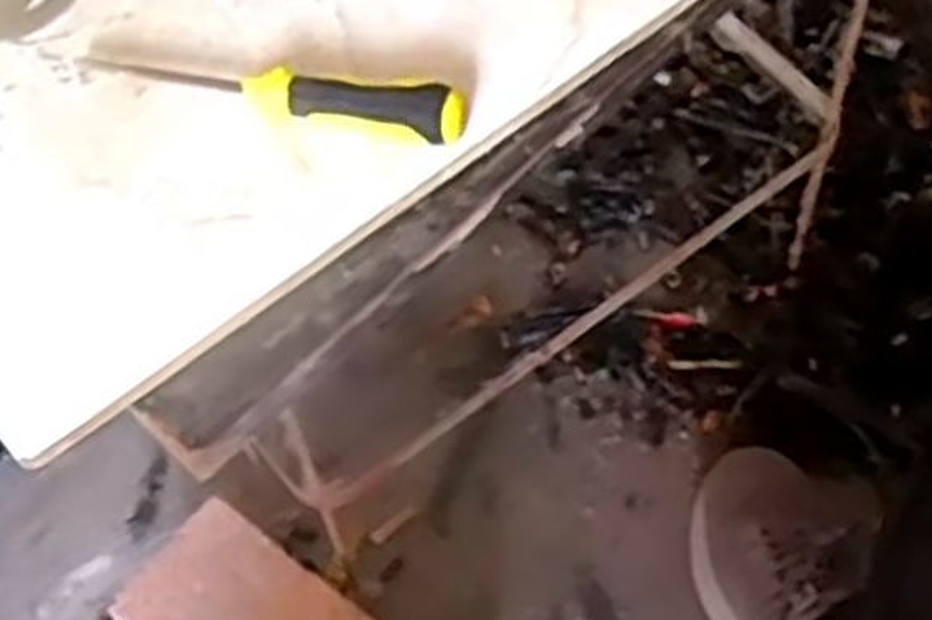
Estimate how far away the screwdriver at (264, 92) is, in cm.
48.2
